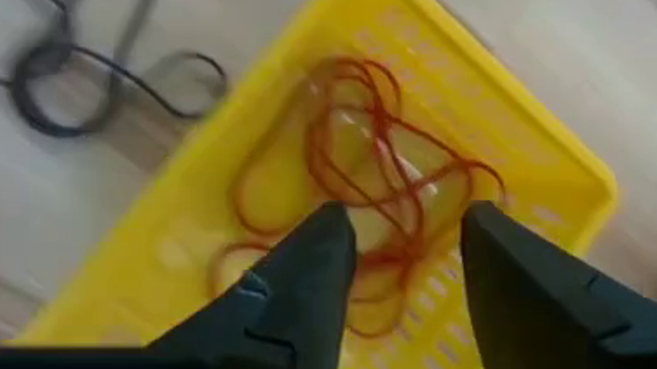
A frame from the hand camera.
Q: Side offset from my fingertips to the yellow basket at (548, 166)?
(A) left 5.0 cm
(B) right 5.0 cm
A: B
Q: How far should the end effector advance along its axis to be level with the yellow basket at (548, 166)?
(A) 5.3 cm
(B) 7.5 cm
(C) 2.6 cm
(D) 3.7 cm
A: B
